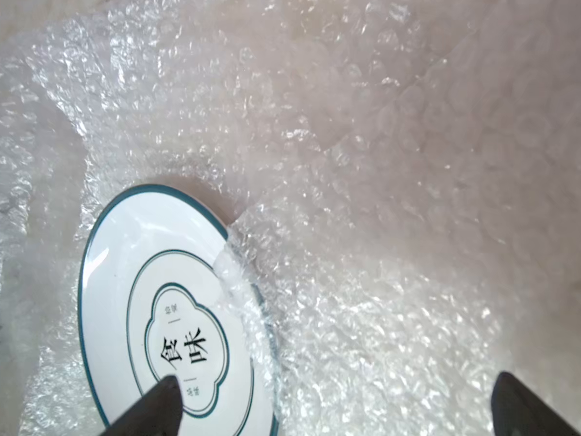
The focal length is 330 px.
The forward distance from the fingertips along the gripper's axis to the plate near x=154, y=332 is 0.101m.
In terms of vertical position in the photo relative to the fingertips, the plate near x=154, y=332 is further up.
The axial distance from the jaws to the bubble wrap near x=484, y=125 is 0.061m.
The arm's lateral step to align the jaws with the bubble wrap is 0.058m to the right.
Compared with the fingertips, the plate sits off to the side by 0.119m to the left.
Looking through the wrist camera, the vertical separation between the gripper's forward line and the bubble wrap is 0.061m up.
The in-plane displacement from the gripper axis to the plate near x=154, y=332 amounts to 0.119m to the left and 0.077m down.
